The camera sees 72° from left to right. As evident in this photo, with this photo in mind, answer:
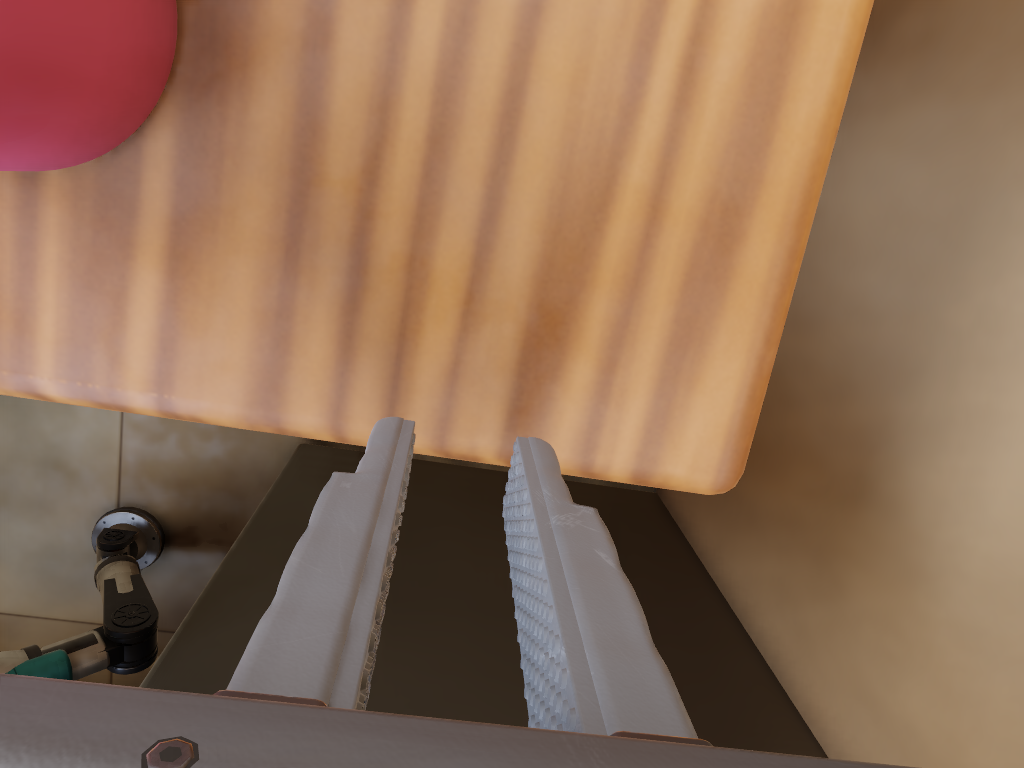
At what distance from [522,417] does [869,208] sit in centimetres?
54.6

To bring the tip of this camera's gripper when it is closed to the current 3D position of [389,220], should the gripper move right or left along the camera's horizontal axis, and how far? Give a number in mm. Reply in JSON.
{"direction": "left", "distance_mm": 23}

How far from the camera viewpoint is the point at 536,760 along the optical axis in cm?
7.0

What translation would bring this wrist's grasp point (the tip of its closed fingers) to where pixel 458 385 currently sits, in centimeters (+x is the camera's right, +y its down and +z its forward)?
(-0.2, -2.4, 2.6)

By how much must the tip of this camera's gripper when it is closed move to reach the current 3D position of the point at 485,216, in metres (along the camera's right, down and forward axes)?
(0.007, -0.076, 0.012)

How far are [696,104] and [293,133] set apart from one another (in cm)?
12.1

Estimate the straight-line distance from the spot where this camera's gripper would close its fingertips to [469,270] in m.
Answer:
0.06

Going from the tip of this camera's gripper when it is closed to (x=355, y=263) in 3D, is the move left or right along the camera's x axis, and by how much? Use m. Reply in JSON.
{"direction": "left", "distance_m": 0.034}

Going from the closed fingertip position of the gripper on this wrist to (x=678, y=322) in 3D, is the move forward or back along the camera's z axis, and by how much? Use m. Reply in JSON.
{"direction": "forward", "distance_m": 0.025}

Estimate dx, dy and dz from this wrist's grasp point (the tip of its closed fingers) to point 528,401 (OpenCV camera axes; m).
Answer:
(0.021, -0.018, 0.029)

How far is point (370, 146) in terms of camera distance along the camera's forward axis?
0.692ft

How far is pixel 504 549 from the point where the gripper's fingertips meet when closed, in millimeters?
645

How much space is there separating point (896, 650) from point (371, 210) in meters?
0.51

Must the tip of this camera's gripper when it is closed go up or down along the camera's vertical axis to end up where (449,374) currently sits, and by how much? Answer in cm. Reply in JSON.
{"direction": "up", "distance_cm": 2.7}

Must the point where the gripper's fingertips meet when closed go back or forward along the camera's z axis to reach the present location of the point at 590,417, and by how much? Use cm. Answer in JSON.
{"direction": "forward", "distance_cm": 3.2}

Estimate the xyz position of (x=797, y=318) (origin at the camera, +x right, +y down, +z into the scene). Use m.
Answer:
(0.301, -0.069, 0.743)

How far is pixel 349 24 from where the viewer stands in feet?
0.66

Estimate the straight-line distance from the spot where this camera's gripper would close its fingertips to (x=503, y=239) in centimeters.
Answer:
7.2

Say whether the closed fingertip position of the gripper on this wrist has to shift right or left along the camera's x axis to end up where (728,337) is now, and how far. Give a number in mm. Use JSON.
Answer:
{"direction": "right", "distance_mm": 87}

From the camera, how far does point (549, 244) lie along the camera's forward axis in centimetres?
22.2
